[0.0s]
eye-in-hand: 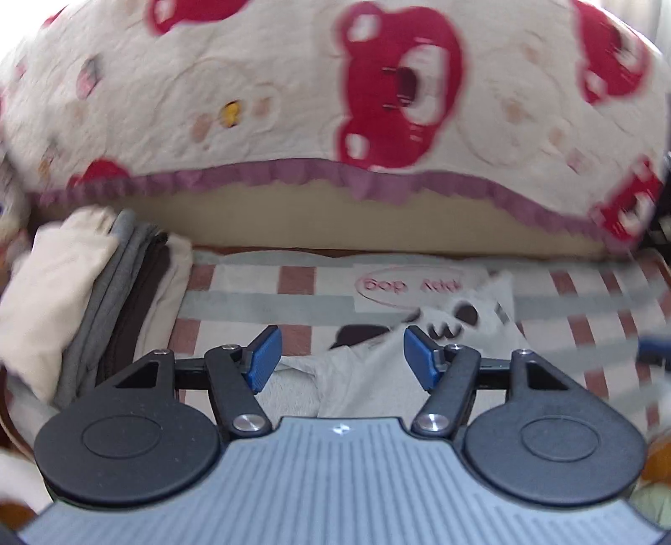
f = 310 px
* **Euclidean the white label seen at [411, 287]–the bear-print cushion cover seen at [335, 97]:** 380 millimeters
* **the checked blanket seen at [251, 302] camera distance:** 570 millimeters
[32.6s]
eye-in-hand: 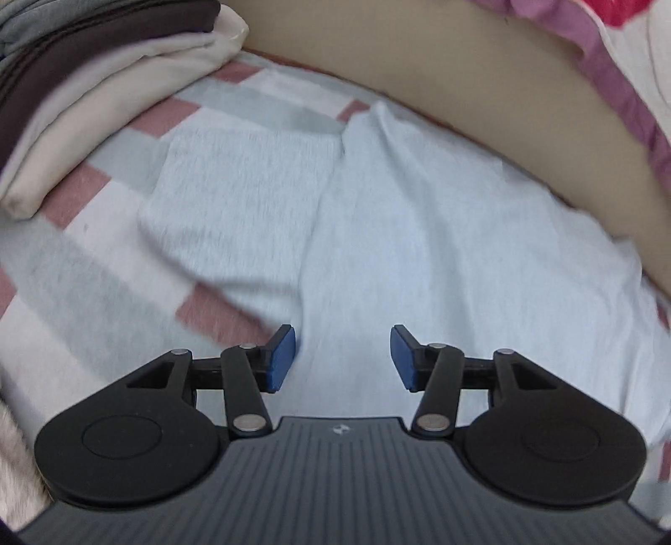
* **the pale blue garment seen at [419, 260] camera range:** 259 millimeters
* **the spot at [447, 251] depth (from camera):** 270 millimeters
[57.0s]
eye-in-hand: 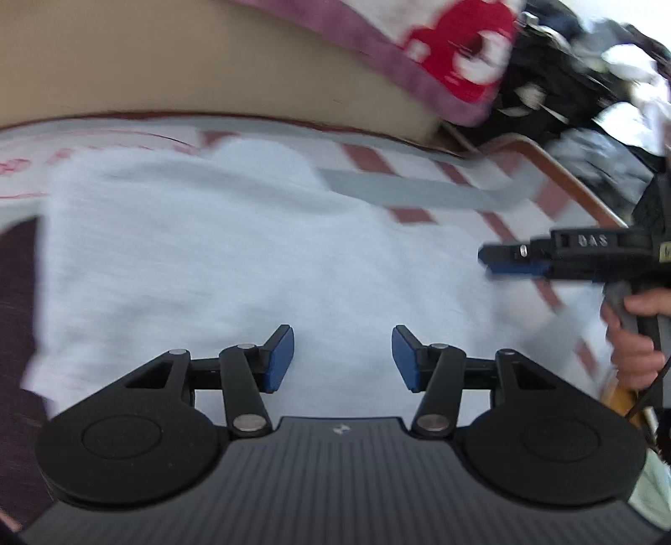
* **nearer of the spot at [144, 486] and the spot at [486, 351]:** the spot at [144, 486]
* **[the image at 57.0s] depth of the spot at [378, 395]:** 172 millimeters
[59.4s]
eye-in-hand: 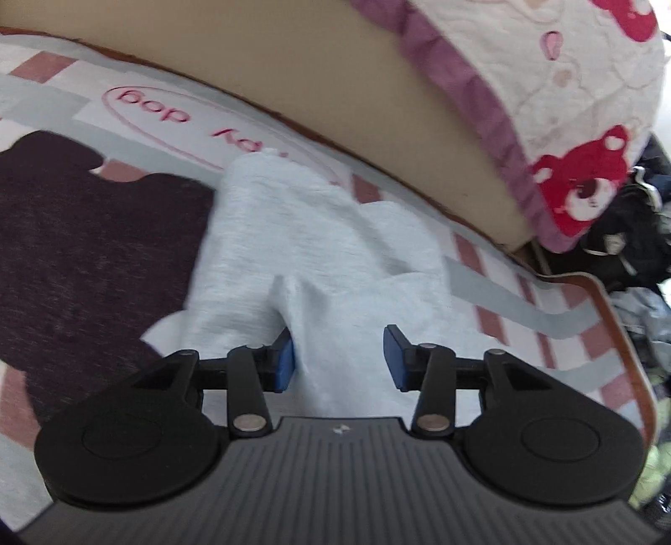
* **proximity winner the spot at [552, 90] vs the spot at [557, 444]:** the spot at [557, 444]
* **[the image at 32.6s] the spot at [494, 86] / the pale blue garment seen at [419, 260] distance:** 222 millimeters
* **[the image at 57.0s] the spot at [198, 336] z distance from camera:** 150 millimeters
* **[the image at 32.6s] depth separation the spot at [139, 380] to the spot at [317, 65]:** 283 millimeters
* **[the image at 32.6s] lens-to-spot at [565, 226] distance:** 321 millimeters
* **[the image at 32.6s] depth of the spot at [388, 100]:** 348 millimeters
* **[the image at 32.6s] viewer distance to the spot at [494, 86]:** 273 millimeters
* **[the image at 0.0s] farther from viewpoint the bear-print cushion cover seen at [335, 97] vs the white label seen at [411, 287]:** the white label
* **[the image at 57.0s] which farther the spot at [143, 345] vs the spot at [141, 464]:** the spot at [143, 345]
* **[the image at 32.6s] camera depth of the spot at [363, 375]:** 191 millimeters
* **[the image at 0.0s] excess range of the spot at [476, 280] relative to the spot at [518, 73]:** 287 millimeters
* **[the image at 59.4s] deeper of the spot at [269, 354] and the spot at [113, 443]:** the spot at [269, 354]
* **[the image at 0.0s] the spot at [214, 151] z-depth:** 450 millimeters
